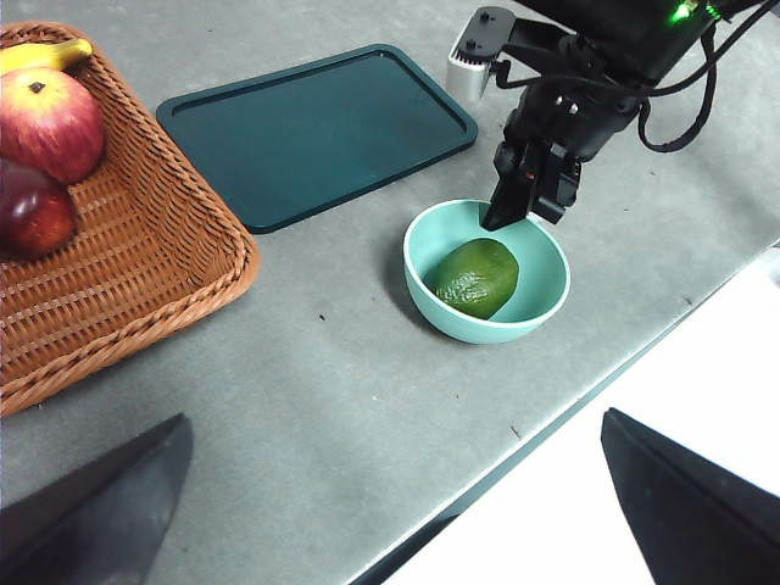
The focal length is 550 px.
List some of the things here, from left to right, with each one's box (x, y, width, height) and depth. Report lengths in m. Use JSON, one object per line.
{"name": "brown wicker basket", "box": [0, 22, 260, 394], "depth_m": 0.395}
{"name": "red apple", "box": [0, 67, 105, 117], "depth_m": 0.364}
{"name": "red apple", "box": [0, 158, 77, 102], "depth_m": 0.333}
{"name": "yellow banana", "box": [0, 39, 93, 37], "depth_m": 0.397}
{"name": "dark green tray", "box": [156, 45, 322, 188], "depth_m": 0.491}
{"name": "mint green bowl", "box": [403, 200, 167, 144], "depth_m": 0.409}
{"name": "green avocado", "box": [424, 238, 95, 81], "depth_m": 0.387}

